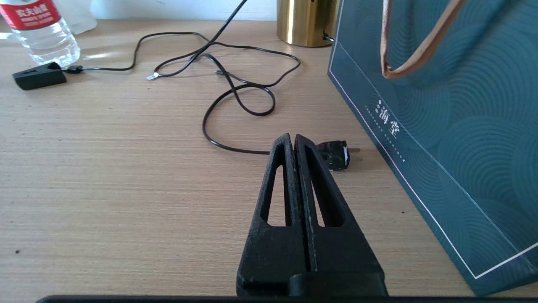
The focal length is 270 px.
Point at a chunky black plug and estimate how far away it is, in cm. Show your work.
Location: (336, 155)
Edges: (331, 141), (337, 170)
Apparent span = √((337 - 331)² + (170 - 141)²) = 30 px
Actual span ≈ 3.2 cm
Distance from the camera = focal length × actual span / apparent span = 270 × 3.2 / 30 = 28.8 cm
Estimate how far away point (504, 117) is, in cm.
16.0
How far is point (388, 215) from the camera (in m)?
0.255
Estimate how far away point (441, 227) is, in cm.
22.9
